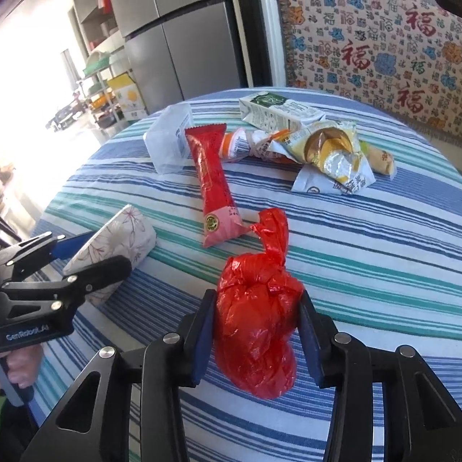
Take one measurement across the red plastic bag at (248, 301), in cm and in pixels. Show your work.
Real size ≈ 3.8 cm
Edges: (217, 299), (297, 305)
Size in the image = sqrt((297 - 217)^2 + (305 - 299)^2) = 80 px
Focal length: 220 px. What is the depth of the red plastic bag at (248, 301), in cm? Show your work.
Depth = focal length * real size / size in the image = 220 * 3.8 / 80 = 10.4 cm
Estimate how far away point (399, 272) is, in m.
0.14
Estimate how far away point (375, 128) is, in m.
0.26
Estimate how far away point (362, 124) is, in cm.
27.1
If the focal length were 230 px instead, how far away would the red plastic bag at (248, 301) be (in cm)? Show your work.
Depth = focal length * real size / size in the image = 230 * 3.8 / 80 = 10.9 cm
